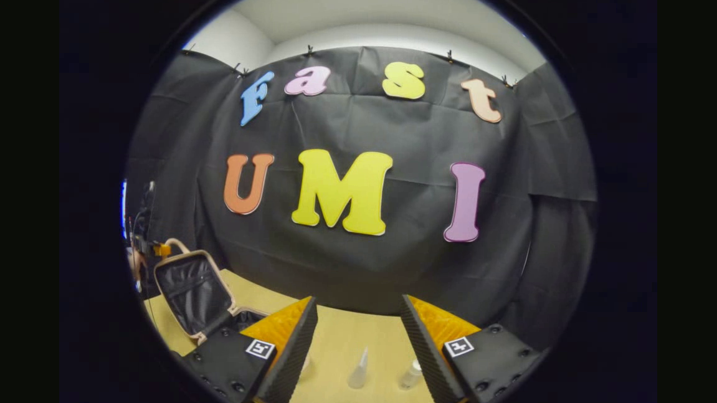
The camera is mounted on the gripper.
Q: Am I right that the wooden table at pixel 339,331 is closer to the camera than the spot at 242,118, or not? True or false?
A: true
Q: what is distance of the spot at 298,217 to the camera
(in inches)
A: 29.9
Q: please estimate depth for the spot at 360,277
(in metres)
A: 0.703
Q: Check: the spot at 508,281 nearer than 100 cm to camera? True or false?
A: true
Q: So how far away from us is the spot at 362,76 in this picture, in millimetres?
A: 741
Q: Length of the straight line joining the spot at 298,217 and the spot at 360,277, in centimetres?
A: 35.1
